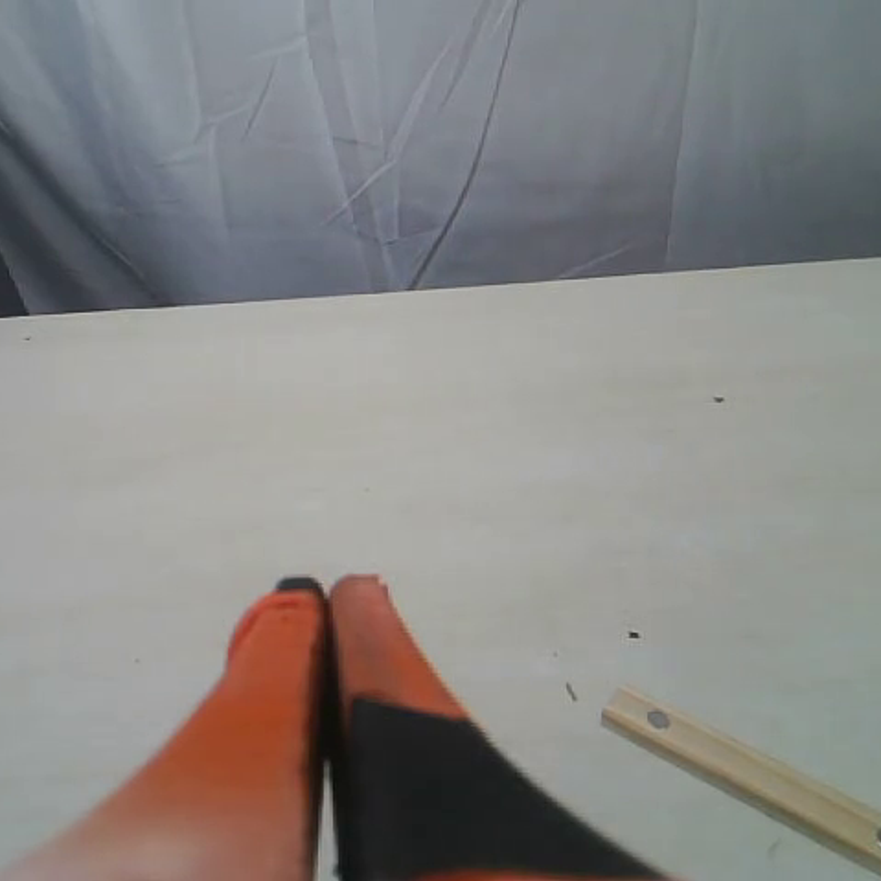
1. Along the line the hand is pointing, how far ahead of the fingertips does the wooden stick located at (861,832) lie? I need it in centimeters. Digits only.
12.7
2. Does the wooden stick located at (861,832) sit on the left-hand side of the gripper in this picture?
no
